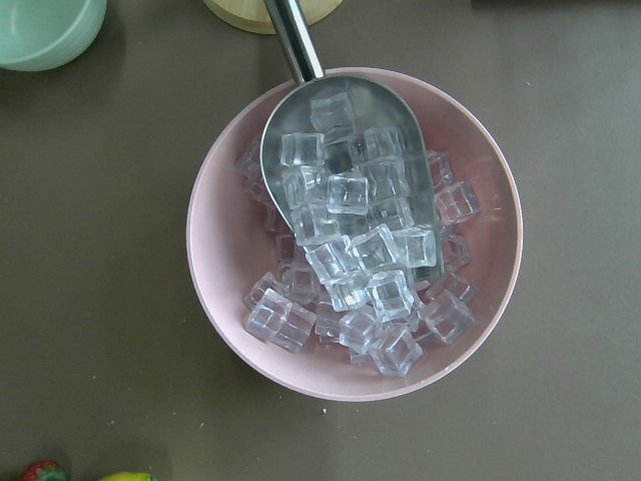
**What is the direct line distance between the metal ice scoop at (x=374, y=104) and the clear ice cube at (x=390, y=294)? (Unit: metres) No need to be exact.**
About 0.11 m.

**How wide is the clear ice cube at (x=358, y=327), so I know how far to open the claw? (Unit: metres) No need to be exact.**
Looks like 0.02 m.

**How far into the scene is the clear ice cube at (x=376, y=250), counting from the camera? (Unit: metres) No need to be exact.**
It's 0.28 m away.

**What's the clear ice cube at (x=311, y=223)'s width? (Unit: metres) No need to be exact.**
It measures about 0.03 m.

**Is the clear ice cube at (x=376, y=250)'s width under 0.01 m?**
nope

